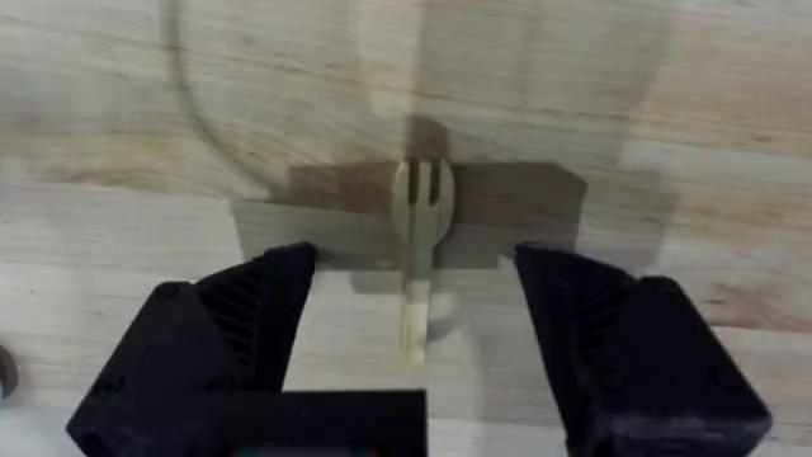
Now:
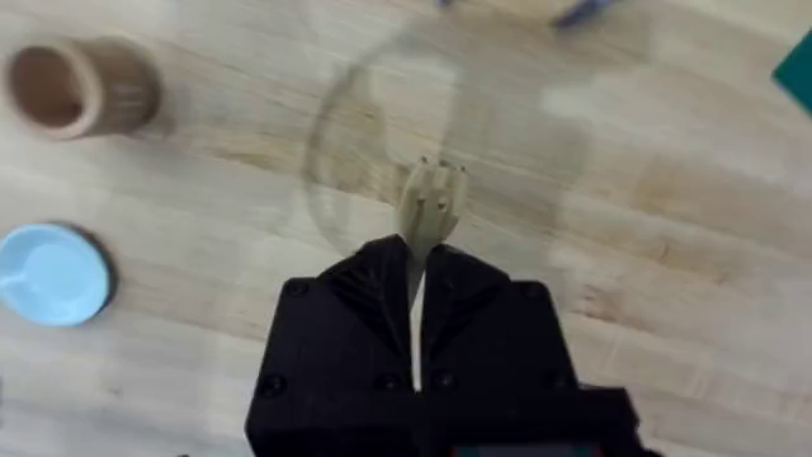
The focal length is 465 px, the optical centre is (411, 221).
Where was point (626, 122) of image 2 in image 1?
out of view
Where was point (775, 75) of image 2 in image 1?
out of view
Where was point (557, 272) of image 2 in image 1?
[670, 272]
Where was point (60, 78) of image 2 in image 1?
out of view
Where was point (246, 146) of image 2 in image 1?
[94, 158]
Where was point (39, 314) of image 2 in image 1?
out of view
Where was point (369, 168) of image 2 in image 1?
[316, 161]
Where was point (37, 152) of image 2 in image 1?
out of view
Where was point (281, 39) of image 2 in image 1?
out of view
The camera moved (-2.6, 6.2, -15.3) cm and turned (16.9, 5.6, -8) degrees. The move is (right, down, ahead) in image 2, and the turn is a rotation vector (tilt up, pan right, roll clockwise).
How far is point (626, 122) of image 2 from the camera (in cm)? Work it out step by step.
Same point in image 1: out of view, so can't triangulate
Depth by eye ≈ 32.8 cm
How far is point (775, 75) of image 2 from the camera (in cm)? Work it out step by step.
Same point in image 1: out of view, so can't triangulate
Depth by eye ≈ 32.2 cm
